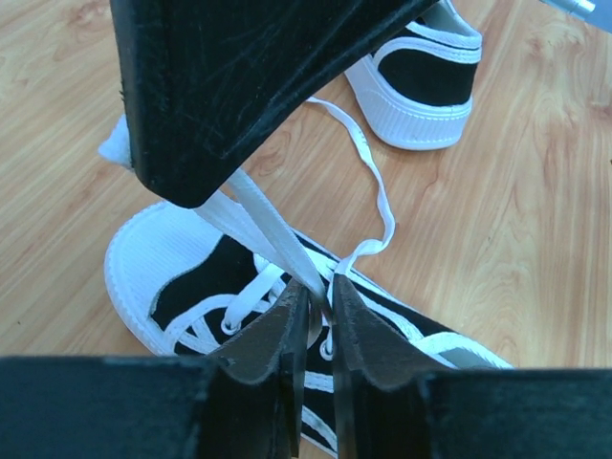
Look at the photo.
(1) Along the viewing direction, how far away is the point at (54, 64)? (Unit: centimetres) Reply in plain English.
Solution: The range from the camera to the point at (54, 64) is 30.6 centimetres.
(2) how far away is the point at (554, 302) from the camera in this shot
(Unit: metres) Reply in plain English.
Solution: The depth of the point at (554, 302) is 0.274 metres.
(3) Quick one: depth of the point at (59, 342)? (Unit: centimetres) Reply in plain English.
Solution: The distance between the lens and the point at (59, 342) is 21.2 centimetres.
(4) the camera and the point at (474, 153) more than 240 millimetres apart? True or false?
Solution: true
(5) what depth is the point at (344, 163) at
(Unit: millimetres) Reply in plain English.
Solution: The point at (344, 163) appears at a camera distance of 305 millimetres.
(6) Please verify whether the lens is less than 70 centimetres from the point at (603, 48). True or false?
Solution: true
